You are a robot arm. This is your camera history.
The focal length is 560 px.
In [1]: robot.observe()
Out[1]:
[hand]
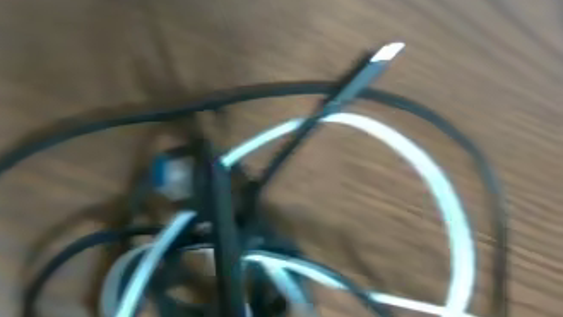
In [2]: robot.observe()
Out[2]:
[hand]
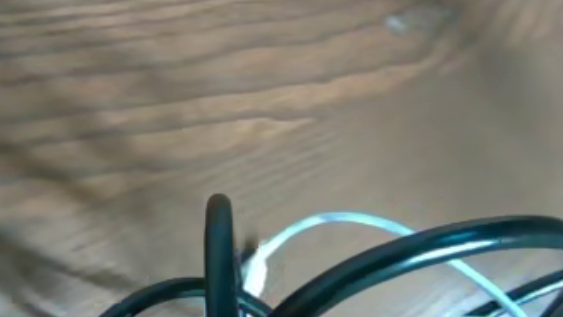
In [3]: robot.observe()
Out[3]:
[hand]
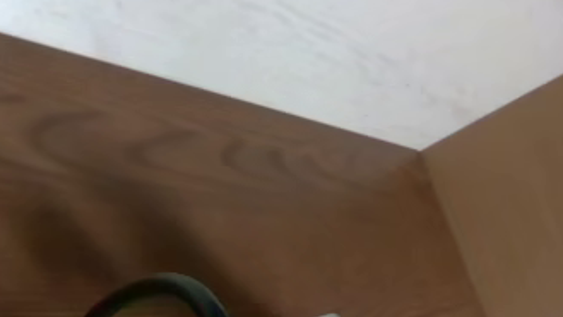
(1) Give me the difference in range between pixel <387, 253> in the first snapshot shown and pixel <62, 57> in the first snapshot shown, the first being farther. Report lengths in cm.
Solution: around 6.2 cm
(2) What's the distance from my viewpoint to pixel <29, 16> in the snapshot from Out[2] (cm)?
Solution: around 24.4 cm
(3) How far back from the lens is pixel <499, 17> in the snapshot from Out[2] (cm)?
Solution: around 50.7 cm
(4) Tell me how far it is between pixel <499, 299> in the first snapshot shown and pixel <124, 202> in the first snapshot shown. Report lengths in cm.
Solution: around 21.0 cm
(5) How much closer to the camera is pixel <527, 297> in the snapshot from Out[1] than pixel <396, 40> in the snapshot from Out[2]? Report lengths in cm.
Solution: 9.0 cm
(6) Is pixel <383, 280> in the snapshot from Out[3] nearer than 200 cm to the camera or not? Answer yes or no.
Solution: yes
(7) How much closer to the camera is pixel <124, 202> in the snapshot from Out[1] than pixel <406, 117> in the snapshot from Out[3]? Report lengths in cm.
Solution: 72.4 cm
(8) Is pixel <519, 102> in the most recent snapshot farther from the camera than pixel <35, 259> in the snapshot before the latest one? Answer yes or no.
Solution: yes
